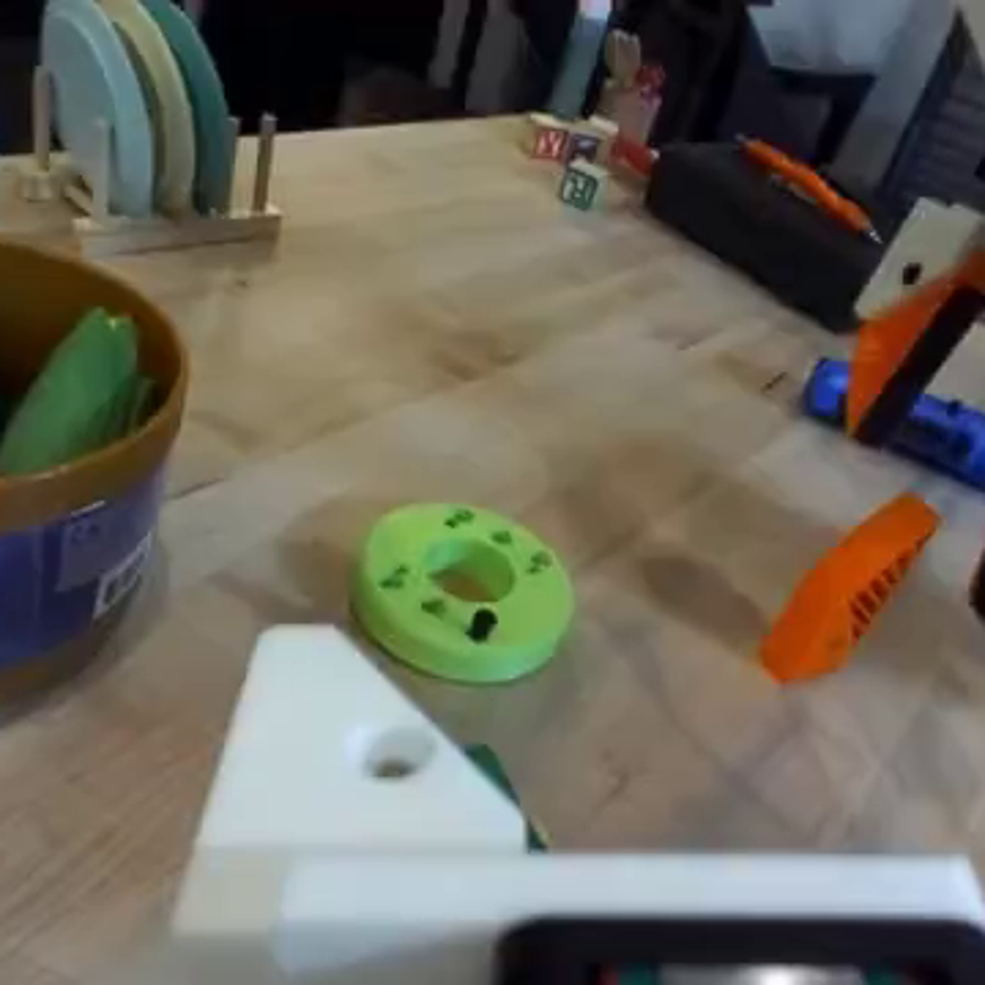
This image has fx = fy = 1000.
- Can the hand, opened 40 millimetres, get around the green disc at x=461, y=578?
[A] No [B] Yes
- [A]
